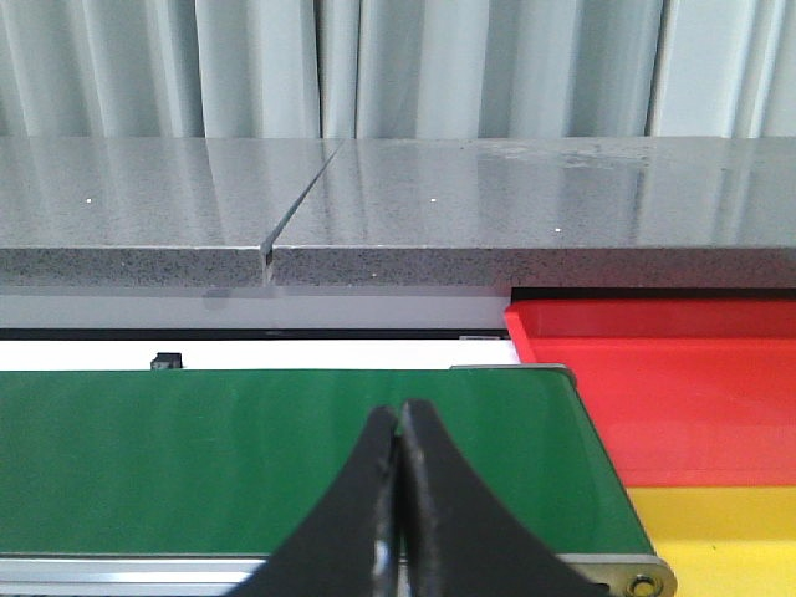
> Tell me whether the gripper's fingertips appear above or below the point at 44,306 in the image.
below
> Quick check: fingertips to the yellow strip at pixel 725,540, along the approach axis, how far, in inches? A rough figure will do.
7
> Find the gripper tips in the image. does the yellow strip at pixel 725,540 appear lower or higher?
lower
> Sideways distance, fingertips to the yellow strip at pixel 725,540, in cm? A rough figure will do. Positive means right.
18
